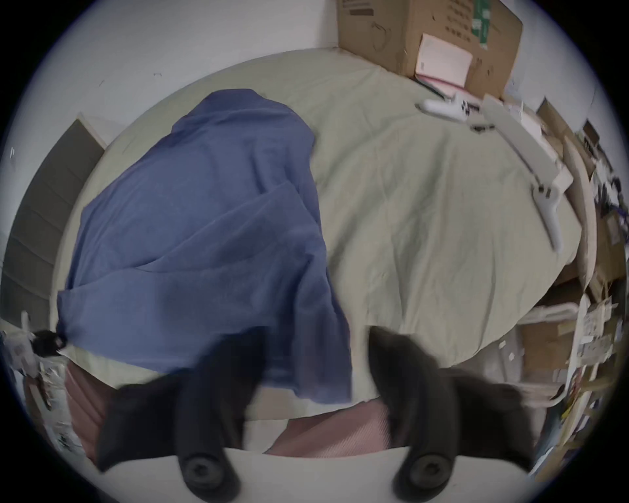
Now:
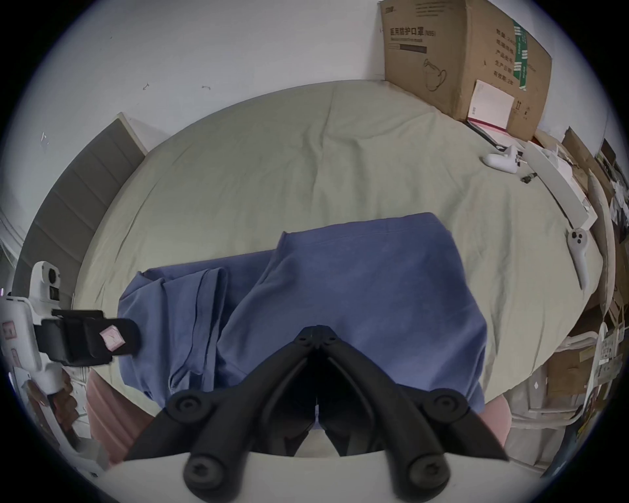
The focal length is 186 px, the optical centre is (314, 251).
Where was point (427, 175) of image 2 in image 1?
[335, 120]
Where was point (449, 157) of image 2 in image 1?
[373, 104]
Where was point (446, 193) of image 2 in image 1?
[354, 134]
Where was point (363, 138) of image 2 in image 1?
[281, 97]
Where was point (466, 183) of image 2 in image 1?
[385, 125]
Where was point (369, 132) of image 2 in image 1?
[289, 92]
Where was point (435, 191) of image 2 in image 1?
[340, 133]
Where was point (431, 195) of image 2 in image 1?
[333, 138]
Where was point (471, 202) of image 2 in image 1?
[386, 141]
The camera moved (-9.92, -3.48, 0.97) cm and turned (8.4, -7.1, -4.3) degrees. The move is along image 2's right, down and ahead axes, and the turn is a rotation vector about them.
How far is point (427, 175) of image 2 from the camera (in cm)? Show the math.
In image 1: (335, 120)
Lens distortion: too large to triangulate
Depth by eye: about 23.7 cm
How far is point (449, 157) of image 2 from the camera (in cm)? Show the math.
In image 1: (373, 104)
Lens distortion: too large to triangulate
Depth by eye: about 25.8 cm
